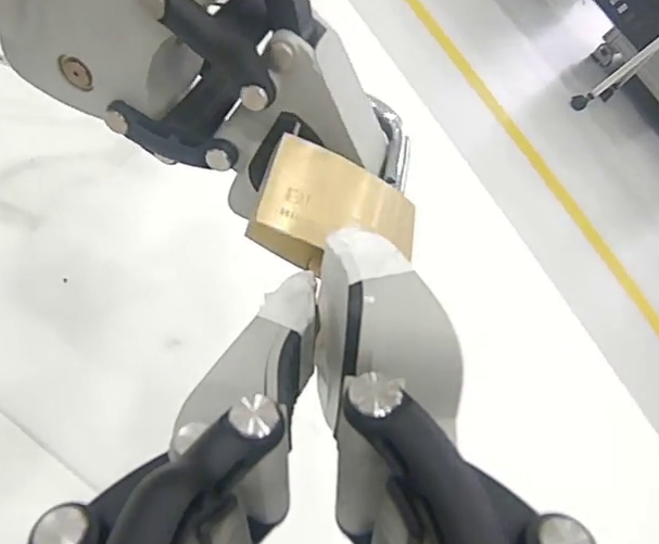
(1) how far is the lock at (x=329, y=207) from the point at (x=549, y=155) in real life
I need it in cm.
Solution: 225.6
(2) Compare the depth of the point at (x=549, y=155) and the lock at (x=329, y=207). Which is farther?
Solution: point at (x=549, y=155)
(3) How far back from the lens is the point at (x=570, y=293), in cm?
Solution: 176.6
(4) The point at (x=508, y=175) is how far from the camera, in cm?
Solution: 193.9
